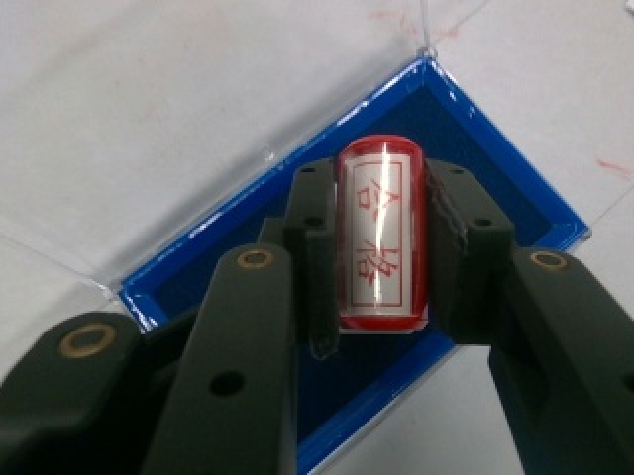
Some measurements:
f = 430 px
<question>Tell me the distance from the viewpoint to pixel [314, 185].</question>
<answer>0.103 m</answer>
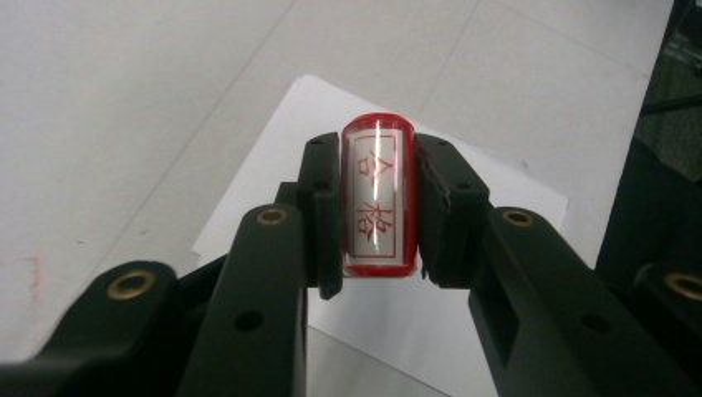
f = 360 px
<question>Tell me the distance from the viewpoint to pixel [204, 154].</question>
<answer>0.172 m</answer>
